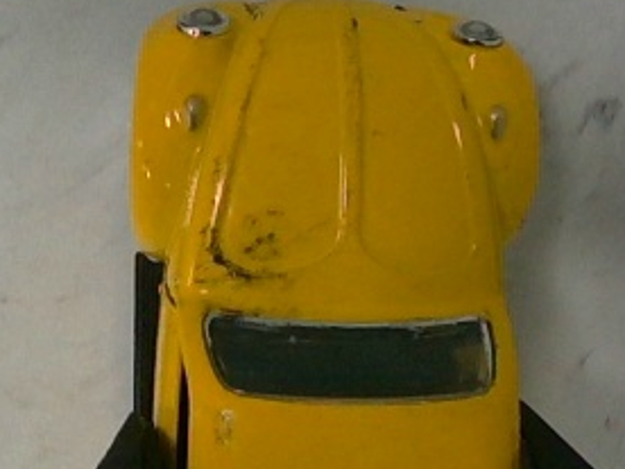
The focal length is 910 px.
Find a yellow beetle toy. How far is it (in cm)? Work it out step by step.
Position in the image: (334, 359)
Endpoints: (157, 380), (517, 380)
Size in pixels = 517 − 157 = 360 px
True size ≈ 3.5 cm
Depth = focal length × true size ÷ size in pixels = 910 × 3.5 ÷ 360 = 8.8 cm
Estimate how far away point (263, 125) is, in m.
0.089
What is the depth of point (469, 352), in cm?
8.9
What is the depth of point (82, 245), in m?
0.120
